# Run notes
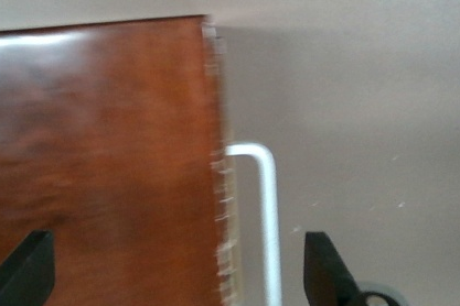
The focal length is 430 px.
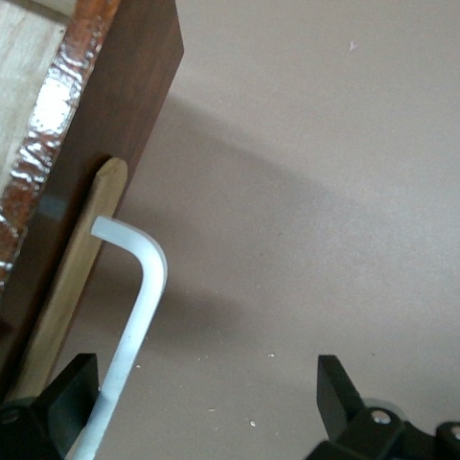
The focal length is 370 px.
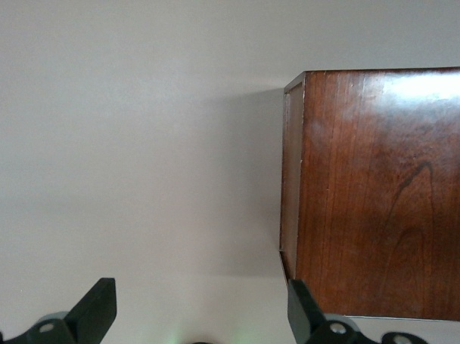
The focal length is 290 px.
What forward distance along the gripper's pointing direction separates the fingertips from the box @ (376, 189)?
22.3cm along the approach axis.
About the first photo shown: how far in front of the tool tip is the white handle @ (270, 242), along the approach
About 30.9cm along the axis.
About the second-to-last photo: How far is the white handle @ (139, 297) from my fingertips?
The gap is 6.1cm.
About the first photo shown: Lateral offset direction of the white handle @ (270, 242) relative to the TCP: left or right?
Going by the photo, right.
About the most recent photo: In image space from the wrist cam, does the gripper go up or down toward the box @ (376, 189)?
Up, as the camera sees it.
